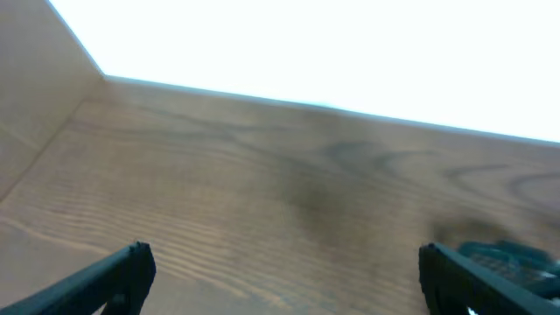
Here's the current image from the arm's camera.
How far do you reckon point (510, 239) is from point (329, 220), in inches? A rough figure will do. 10 inches.
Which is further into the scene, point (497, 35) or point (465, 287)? Point (497, 35).
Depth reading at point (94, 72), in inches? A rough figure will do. 24 inches.
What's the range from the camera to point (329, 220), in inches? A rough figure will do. 17 inches.
